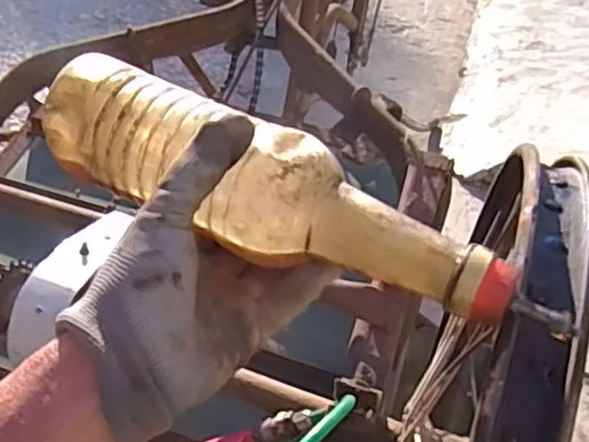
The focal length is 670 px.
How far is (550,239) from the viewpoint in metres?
0.39

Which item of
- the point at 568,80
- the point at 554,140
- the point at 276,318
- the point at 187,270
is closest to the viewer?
the point at 187,270

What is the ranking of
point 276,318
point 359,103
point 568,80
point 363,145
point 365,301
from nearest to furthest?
point 276,318, point 365,301, point 359,103, point 363,145, point 568,80

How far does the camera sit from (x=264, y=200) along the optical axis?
0.34 m

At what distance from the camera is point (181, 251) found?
12.66 inches

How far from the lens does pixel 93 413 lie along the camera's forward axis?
290 mm

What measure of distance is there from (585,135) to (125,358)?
1.72 meters

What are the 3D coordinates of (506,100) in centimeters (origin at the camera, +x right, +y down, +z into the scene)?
(62.1, -35.7, 204.8)

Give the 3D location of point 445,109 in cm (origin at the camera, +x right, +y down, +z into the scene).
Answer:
(46.4, -34.8, 213.6)

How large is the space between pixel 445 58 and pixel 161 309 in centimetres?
234.6

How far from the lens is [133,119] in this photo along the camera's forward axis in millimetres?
381

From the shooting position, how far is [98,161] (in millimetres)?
388

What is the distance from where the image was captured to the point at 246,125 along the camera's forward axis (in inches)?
13.83

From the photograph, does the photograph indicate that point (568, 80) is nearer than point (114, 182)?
No

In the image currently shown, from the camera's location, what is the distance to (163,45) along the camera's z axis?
97.2 centimetres

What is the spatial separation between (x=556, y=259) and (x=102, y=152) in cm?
26.2

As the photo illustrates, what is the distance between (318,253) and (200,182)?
7.1cm

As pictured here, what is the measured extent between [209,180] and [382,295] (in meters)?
0.38

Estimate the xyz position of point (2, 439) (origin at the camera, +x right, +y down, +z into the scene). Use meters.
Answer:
(-0.126, 0.094, 0.279)

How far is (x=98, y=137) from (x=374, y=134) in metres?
0.50

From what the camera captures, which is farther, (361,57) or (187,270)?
(361,57)

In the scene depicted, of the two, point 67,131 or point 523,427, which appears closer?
point 523,427

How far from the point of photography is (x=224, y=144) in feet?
1.12
